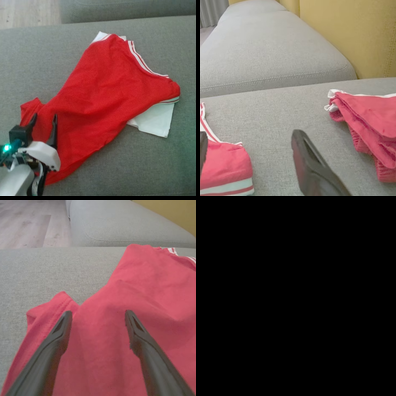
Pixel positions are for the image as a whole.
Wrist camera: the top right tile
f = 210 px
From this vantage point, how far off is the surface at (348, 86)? 17.6 in
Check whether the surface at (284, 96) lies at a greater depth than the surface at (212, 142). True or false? true
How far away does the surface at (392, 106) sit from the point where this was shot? 11.4 in
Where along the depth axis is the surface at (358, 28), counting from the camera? 26.2 in
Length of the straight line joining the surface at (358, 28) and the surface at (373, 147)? 20.1 in
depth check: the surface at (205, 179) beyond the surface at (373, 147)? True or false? false
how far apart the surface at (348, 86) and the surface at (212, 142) 11.5 in
